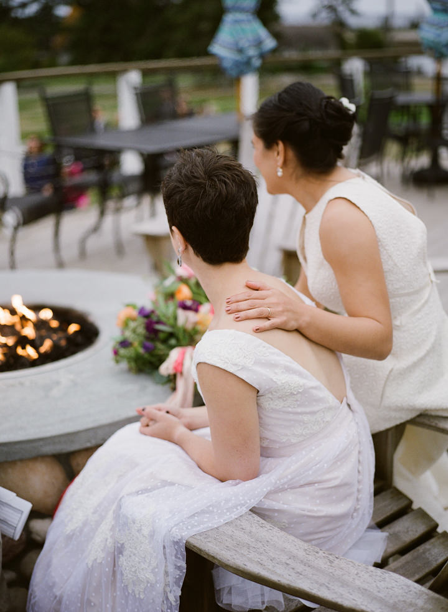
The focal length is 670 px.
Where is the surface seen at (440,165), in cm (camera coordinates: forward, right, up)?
(753, 245, 158)

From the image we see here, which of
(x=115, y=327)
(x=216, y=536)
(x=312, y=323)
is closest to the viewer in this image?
(x=216, y=536)

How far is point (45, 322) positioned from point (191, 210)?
1.63 metres

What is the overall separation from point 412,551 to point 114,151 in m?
4.66

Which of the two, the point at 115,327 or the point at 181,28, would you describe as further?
the point at 181,28

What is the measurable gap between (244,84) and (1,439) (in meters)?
5.79

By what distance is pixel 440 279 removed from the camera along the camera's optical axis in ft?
10.8

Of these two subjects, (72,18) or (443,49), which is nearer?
(443,49)

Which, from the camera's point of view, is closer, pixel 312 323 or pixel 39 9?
pixel 312 323

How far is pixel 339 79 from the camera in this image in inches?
316

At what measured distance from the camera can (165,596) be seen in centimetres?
158

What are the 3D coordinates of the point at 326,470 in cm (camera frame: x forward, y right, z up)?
(170, 26, -42)

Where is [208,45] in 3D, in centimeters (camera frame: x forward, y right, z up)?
(2953, -70, 1157)

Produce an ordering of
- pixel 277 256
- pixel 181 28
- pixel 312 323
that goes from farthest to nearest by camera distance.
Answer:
pixel 181 28 > pixel 277 256 > pixel 312 323

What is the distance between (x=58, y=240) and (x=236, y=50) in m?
2.26

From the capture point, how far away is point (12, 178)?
6.38 metres

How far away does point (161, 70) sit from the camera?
7129 millimetres

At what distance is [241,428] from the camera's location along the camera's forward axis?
1.54 meters

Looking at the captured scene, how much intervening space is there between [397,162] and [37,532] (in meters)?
7.44

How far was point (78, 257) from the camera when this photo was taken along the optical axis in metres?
5.64

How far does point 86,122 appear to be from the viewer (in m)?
6.18

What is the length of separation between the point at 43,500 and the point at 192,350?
721 mm

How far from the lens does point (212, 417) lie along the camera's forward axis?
156 cm
